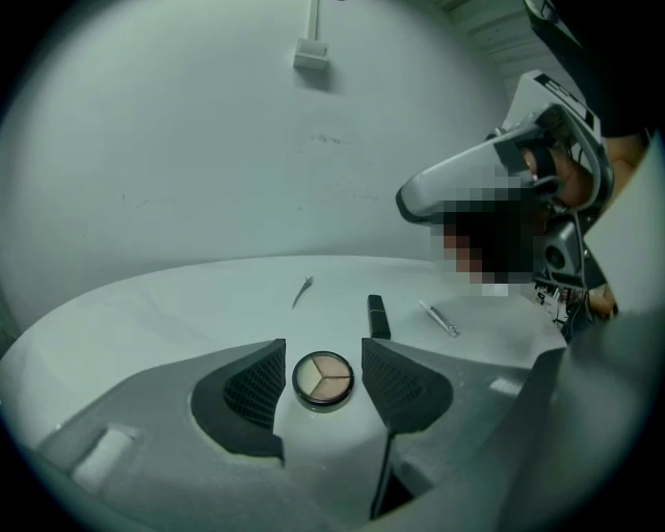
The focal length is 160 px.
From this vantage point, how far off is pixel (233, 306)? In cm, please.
21.2cm
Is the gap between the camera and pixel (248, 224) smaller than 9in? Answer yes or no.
no
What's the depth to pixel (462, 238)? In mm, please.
93mm
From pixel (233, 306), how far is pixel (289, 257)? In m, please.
0.222m
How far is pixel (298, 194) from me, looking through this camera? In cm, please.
38.8cm
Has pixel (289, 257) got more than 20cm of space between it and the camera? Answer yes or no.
yes
